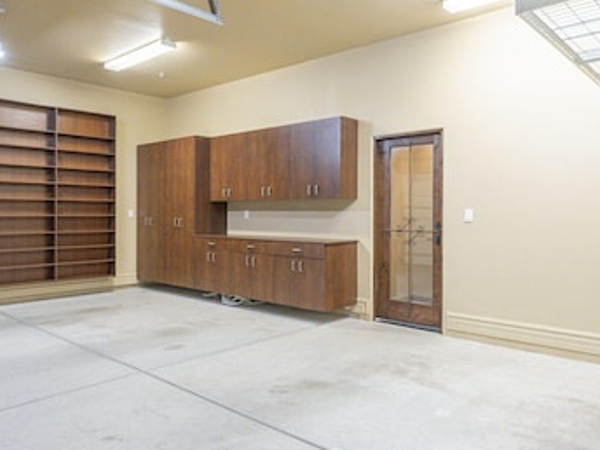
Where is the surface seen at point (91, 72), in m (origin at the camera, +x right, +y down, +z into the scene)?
(-3.11, -2.27, 6.43)

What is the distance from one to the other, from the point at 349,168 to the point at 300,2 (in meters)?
2.04

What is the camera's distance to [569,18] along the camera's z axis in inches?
134

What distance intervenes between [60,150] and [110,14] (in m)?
2.86

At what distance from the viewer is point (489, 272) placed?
5.13m

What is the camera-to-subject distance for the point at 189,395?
10.7 feet

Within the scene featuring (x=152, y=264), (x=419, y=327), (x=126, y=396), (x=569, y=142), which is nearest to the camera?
(x=126, y=396)

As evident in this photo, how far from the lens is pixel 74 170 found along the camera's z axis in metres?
6.75

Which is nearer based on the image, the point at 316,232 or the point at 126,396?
the point at 126,396

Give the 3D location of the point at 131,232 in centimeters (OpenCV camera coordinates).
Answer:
(-293, 14, 769)

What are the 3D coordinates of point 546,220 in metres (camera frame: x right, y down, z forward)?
(2.22, -0.05, 4.83)

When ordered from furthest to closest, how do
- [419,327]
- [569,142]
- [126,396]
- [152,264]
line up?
[152,264] > [419,327] > [569,142] > [126,396]

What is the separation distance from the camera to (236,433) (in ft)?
9.09

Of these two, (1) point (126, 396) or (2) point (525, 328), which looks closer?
(1) point (126, 396)

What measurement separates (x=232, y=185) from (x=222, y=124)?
4.14ft

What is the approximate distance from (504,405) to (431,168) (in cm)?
277

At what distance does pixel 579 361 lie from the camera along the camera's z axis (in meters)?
4.63

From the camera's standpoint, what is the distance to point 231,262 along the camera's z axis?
6412 mm

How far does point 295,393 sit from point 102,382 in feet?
4.77

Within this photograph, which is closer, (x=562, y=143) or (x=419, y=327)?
(x=562, y=143)

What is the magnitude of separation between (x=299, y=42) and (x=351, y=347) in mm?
3537

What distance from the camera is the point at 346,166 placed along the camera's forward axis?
5754 millimetres

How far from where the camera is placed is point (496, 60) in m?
5.03
